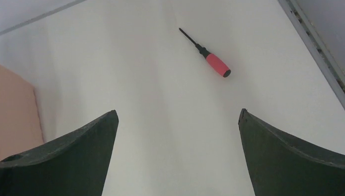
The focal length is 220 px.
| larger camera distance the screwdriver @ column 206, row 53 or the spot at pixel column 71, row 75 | spot at pixel column 71, row 75 |
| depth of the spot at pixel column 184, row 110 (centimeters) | 40.5 |
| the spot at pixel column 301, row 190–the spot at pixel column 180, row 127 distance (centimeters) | 32.7 |
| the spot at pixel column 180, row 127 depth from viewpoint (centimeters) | 39.7 |
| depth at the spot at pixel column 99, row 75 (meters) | 0.472 |
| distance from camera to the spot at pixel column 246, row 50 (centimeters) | 41.2 |
